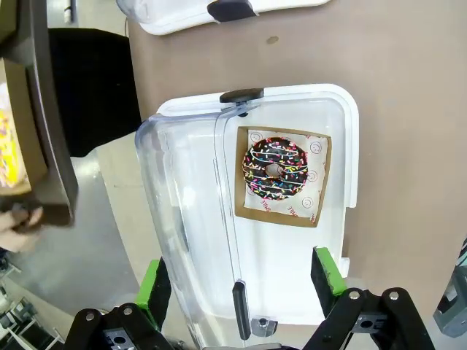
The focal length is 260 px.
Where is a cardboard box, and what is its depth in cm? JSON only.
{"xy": [268, 216], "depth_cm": 40.7}
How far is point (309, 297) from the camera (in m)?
0.466
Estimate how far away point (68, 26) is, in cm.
136.6
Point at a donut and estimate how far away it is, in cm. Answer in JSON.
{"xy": [279, 151], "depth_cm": 35.0}
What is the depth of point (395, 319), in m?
0.073
